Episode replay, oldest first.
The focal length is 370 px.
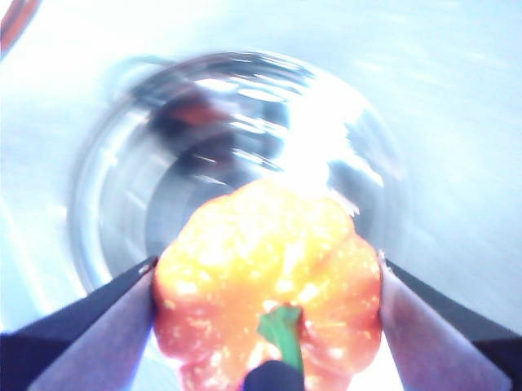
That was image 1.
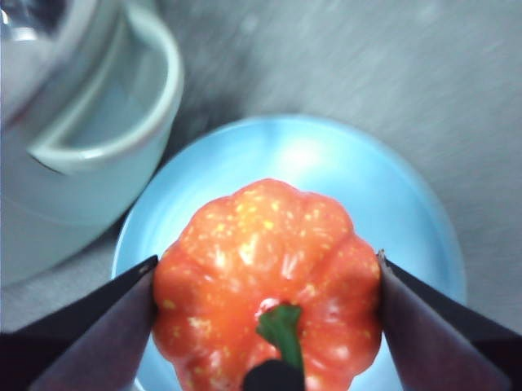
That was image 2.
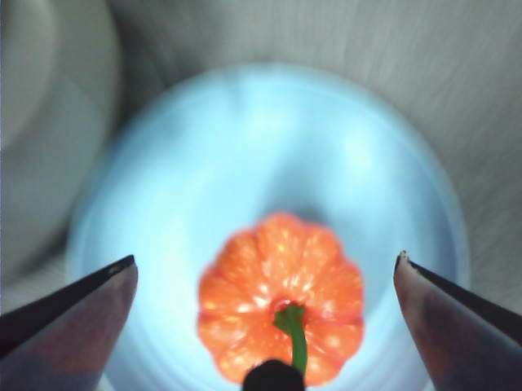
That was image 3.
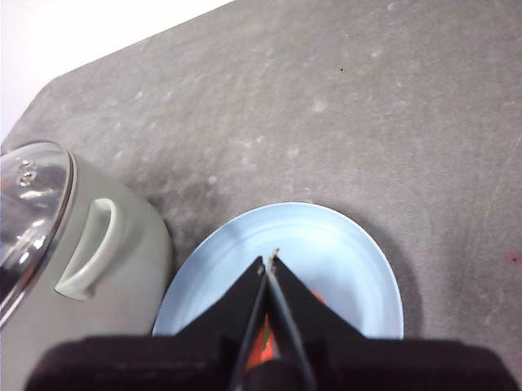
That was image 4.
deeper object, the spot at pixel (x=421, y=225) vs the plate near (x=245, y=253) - The plate near (x=245, y=253)
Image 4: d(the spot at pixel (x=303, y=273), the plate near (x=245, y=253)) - 0.061 metres
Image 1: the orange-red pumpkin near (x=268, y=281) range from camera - 0.100 metres
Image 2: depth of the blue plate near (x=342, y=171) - 0.252 metres
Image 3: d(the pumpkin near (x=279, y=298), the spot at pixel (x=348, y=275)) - 0.031 metres
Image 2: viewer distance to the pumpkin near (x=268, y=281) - 0.102 metres
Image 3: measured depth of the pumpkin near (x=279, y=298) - 0.154 metres
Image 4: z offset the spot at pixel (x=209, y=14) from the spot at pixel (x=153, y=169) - 0.199 metres
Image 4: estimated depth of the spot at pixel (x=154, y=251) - 0.325 metres
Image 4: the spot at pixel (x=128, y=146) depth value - 0.550 metres
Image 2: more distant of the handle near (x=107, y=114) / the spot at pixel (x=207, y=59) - The spot at pixel (x=207, y=59)
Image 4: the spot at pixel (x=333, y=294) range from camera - 0.281 metres
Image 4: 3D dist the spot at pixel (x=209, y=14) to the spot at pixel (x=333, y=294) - 0.600 metres
